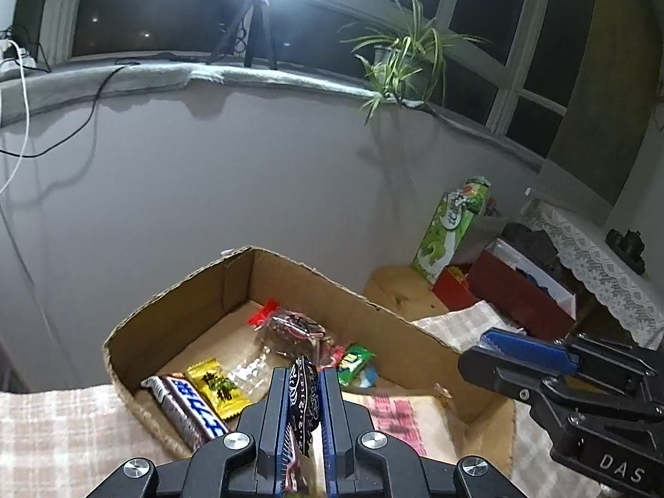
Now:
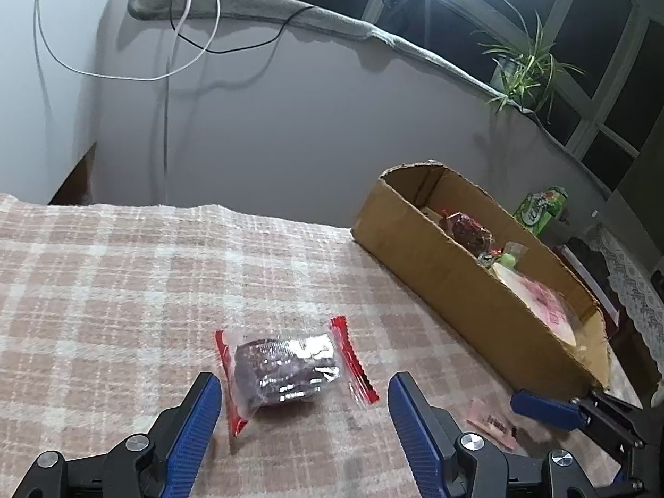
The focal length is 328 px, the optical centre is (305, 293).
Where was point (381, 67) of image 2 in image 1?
[217, 110]
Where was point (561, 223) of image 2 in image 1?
[489, 217]
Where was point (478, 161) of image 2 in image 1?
[369, 178]
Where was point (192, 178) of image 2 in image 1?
[63, 283]
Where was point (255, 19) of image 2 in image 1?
[66, 105]
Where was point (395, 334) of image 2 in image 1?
out of view
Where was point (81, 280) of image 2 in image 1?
out of view
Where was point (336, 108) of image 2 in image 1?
[178, 173]
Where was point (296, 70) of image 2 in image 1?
[123, 145]
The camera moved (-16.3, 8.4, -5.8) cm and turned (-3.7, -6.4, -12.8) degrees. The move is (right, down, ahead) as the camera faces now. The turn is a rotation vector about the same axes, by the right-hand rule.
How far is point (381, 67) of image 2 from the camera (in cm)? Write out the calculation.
In image 1: (217, 110)
Lens distortion: too large to triangulate
Depth by eye ≈ 49.7 cm
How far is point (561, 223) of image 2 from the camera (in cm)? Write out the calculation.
In image 1: (489, 217)
Lens distortion: too large to triangulate
Depth by eye ≈ 73.9 cm
